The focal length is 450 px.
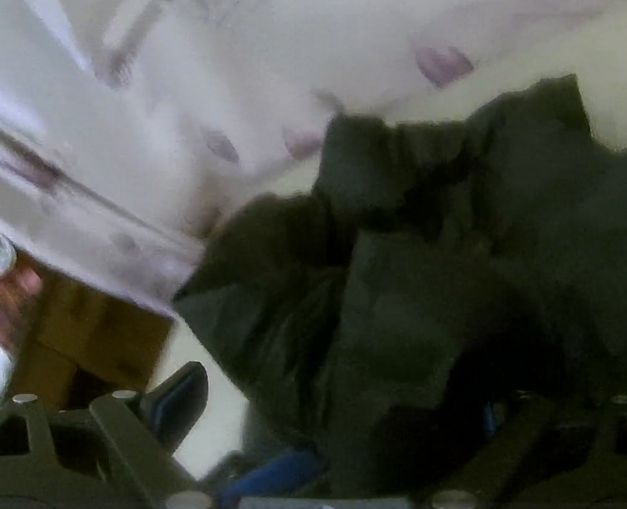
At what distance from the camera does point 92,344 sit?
107.5 cm

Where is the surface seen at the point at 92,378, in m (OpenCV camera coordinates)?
(-0.616, 0.339, 1.113)

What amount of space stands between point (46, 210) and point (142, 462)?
1126 millimetres

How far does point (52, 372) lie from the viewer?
101.1 cm

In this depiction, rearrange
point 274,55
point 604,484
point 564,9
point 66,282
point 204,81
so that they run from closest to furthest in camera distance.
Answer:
1. point 604,484
2. point 564,9
3. point 274,55
4. point 204,81
5. point 66,282

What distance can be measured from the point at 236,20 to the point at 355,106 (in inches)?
7.03

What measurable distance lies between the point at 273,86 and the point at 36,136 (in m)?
0.38

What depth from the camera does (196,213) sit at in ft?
2.61

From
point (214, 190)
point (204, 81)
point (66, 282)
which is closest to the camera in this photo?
point (204, 81)

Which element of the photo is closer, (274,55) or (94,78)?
(274,55)

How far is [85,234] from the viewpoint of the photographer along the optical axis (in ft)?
3.42

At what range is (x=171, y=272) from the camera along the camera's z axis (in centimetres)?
116.6

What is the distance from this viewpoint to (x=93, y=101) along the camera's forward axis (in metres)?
0.59

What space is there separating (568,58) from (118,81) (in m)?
0.57

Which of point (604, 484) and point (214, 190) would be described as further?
point (214, 190)

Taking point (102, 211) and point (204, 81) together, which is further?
point (102, 211)

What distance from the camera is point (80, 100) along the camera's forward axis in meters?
0.58

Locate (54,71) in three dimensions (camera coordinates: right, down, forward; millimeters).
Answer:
(-377, -268, 539)

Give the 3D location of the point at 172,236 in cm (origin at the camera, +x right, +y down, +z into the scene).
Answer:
(-26.5, -3.6, 81.6)

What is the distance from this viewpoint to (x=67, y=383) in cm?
104.2

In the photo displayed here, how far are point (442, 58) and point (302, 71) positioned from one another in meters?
0.15

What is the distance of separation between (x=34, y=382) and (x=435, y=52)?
1.15 meters

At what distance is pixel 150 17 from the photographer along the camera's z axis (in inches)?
18.58
